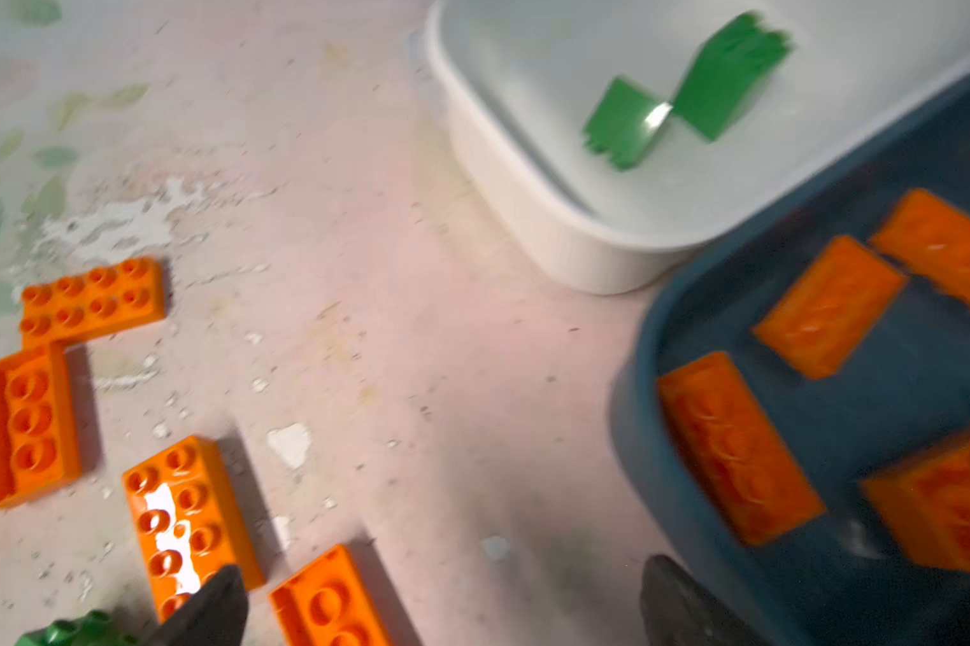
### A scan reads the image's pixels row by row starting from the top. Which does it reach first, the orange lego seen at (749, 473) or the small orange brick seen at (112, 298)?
The small orange brick.

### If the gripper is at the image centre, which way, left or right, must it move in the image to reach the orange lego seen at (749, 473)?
Right.

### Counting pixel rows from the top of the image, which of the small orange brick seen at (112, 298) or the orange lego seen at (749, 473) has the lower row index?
The small orange brick.

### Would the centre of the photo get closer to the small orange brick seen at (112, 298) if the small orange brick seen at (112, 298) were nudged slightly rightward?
Yes.

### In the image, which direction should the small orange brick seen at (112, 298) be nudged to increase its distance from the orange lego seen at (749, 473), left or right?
Left.

